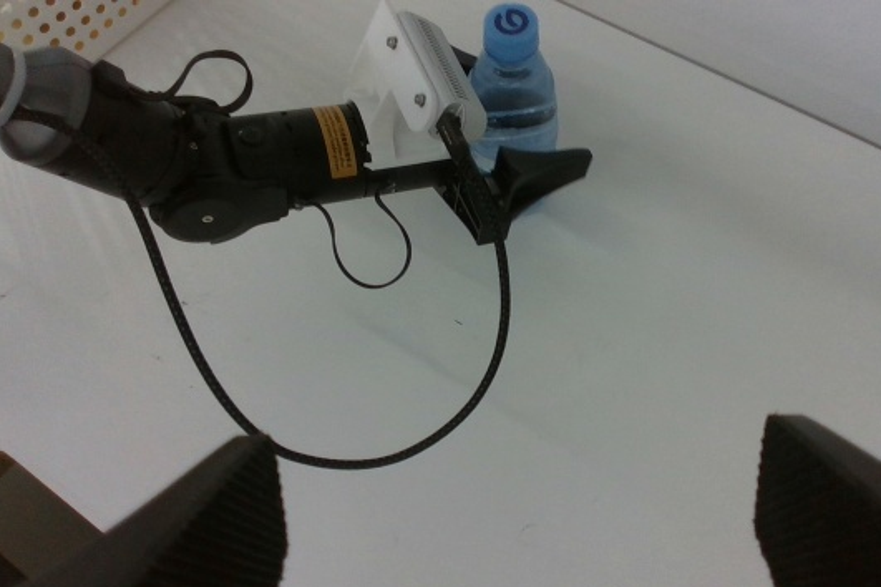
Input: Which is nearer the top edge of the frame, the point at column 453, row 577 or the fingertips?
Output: The fingertips.
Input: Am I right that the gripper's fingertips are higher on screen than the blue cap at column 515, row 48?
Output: No.
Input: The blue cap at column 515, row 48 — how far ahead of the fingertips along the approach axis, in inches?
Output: 14.9 inches.
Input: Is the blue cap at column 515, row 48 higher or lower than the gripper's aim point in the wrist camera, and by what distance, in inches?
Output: Up 2.3 inches.
